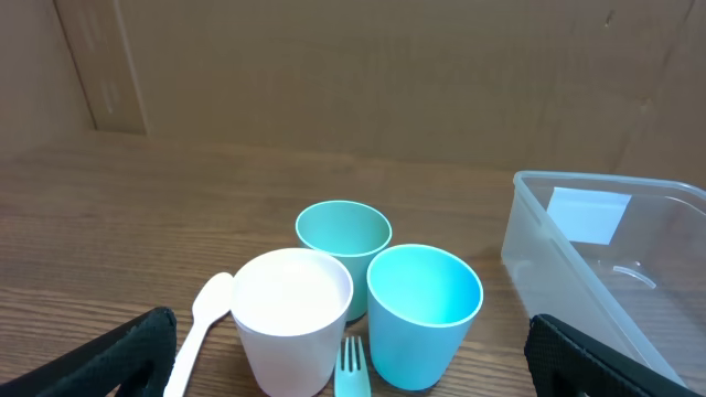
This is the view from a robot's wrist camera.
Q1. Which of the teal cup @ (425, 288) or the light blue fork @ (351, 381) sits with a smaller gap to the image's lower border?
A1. The light blue fork.

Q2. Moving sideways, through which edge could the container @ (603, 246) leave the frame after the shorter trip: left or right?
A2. Right.

